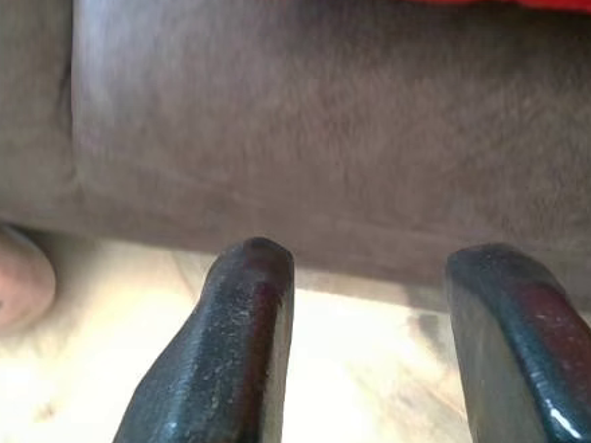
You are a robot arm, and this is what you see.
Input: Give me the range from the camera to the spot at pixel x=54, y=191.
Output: 0.308 meters
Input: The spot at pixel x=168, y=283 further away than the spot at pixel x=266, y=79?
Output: yes
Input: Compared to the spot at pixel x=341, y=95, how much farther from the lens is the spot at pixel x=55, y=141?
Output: 0.069 meters
